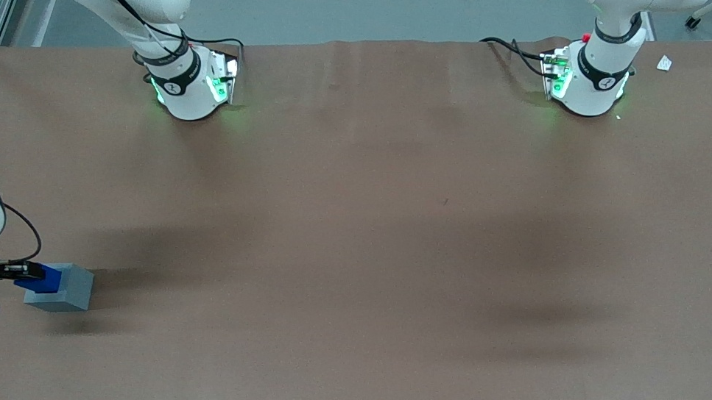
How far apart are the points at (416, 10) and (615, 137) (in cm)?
162.9
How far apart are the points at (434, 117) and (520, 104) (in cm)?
23.5
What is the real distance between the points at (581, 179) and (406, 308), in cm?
54.9
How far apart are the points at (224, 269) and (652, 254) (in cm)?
100.9
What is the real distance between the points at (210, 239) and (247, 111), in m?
0.379
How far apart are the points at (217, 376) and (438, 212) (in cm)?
63.3
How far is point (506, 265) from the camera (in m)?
1.132
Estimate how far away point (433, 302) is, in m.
1.104
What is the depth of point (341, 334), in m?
1.087
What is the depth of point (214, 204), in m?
1.211
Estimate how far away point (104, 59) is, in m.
1.377
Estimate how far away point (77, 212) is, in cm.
120.8
